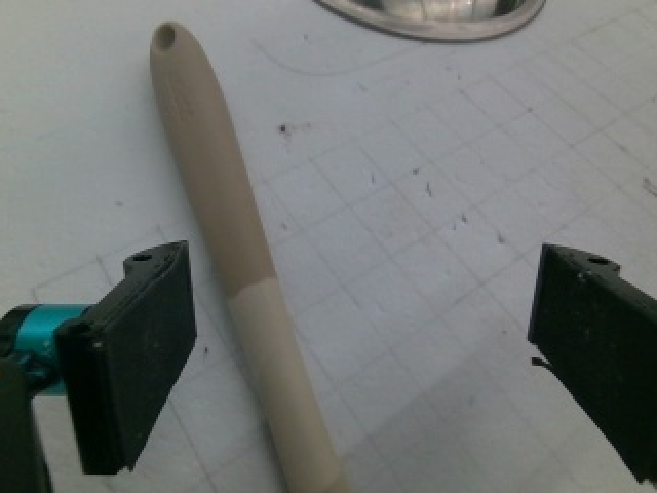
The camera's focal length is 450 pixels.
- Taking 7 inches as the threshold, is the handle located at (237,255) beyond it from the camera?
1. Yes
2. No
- 2.
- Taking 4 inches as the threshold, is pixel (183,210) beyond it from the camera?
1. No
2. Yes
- 2.
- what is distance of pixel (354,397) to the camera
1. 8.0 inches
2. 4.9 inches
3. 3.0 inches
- 2.
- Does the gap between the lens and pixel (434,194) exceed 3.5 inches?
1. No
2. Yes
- 2.
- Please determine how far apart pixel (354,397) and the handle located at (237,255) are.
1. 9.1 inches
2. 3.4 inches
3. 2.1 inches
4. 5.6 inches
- 3.
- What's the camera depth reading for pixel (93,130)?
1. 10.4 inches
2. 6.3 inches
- 2.
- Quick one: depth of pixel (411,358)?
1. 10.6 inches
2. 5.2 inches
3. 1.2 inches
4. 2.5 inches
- 2.
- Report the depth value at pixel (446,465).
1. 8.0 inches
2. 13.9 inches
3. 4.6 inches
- 3.
